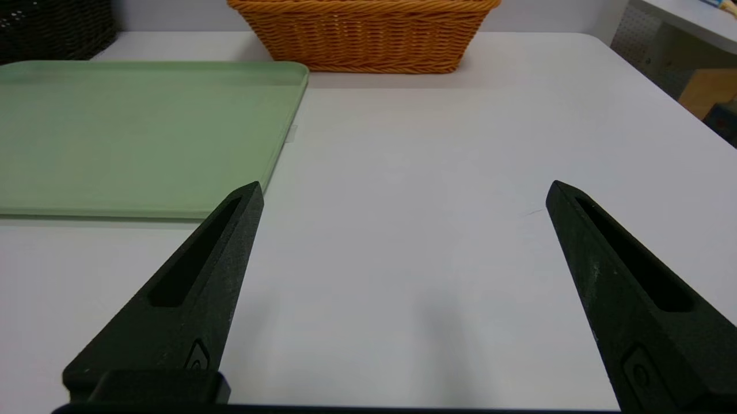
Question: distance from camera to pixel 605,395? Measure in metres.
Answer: The camera is 0.171 m from pixel 605,395.

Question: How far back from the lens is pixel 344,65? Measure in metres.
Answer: Estimated at 0.444 m.

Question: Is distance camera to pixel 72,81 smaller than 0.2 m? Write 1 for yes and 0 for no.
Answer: 0

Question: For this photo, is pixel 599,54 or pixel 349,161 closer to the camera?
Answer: The nearer one is pixel 349,161.

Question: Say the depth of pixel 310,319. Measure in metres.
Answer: Roughly 0.202 m.

